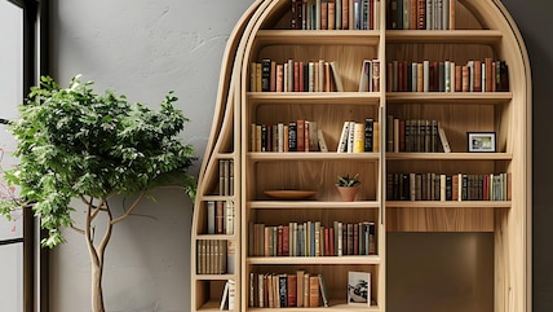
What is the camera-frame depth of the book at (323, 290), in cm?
406.2
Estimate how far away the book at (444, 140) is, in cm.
410.9
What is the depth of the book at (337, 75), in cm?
409.8
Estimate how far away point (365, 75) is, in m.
4.066
